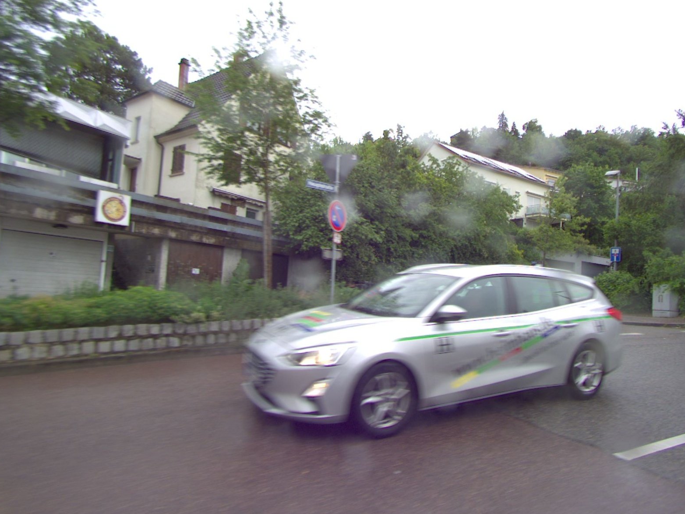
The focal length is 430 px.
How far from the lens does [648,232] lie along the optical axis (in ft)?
58.0

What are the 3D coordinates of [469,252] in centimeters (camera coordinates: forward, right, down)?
(2779, 831, -28)

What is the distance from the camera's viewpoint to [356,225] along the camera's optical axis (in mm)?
19805

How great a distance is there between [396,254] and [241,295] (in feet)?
55.8

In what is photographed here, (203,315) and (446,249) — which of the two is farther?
(446,249)

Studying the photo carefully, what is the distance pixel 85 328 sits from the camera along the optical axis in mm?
5787

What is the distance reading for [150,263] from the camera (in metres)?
17.1

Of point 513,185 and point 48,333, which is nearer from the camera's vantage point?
point 48,333

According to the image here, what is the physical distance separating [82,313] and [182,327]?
129 centimetres

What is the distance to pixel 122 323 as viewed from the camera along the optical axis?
6.03 metres

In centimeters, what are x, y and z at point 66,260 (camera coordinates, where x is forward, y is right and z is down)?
(1535, -957, 12)

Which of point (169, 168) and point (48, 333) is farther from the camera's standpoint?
point (169, 168)

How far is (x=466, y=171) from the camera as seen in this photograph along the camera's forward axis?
32.2m

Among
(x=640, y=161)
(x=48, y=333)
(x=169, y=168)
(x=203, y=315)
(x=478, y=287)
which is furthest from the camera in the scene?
(x=640, y=161)

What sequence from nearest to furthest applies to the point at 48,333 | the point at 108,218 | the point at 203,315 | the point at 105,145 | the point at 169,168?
1. the point at 48,333
2. the point at 203,315
3. the point at 108,218
4. the point at 105,145
5. the point at 169,168

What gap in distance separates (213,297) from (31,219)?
10990 millimetres

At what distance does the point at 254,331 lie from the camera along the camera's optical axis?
277 inches

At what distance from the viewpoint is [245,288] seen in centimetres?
769

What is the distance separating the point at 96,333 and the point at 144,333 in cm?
59

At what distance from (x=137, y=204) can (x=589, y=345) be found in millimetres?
15554

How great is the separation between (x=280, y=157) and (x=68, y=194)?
857 cm

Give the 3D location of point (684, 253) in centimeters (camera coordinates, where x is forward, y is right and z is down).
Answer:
(1453, 1186, -13)

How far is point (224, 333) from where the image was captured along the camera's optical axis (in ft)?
22.2
